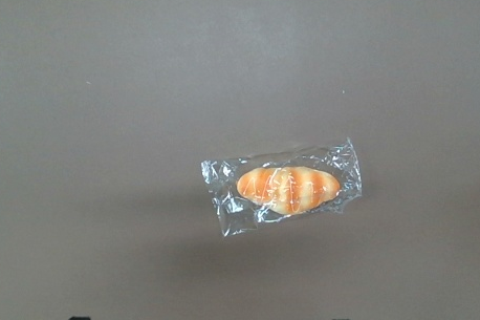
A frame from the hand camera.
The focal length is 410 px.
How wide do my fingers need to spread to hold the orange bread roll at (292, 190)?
6.5 centimetres
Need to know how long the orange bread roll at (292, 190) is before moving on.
13.5 centimetres
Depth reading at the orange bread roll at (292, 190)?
53.5 centimetres
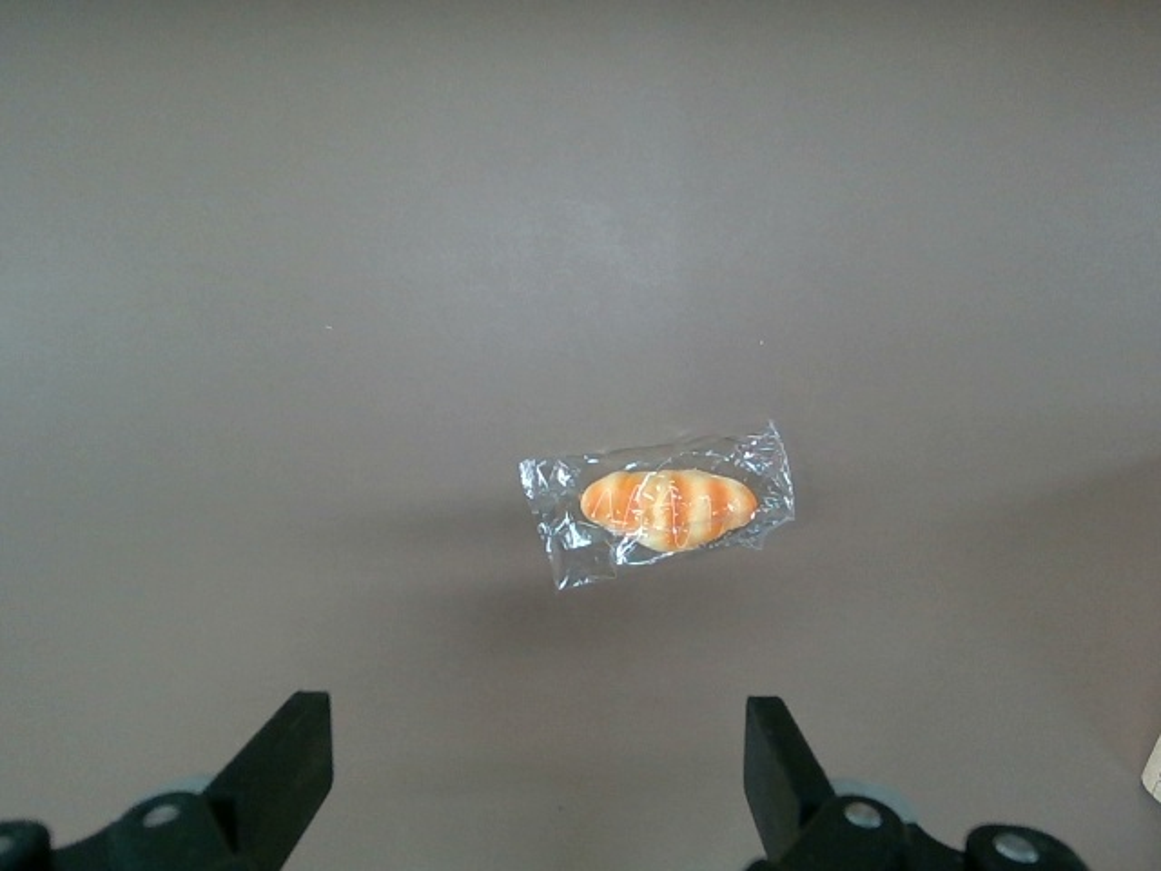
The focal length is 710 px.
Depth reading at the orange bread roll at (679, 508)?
52.7 centimetres
